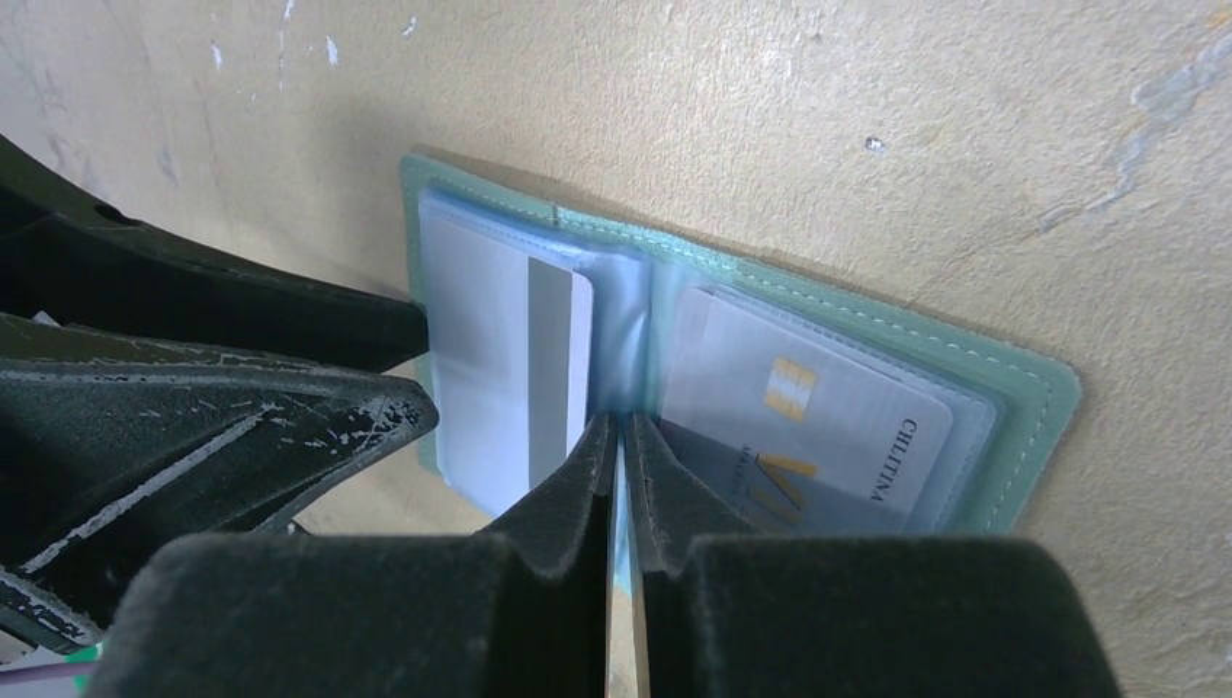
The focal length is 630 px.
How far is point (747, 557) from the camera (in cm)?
3.4
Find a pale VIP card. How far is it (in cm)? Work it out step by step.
Pixel: (831, 432)
Edges: (667, 373), (917, 495)
Size in the image = sqrt((917 - 667)^2 + (495 - 373)^2) = 278 px
True size: about 5.4 cm
Depth = focal length * true size / size in the image = 630 * 5.4 / 278 = 12.2 cm
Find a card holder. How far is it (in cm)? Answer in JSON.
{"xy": [1007, 391], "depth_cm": 10.1}
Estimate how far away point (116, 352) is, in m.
0.12
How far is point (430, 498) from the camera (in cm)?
23.3
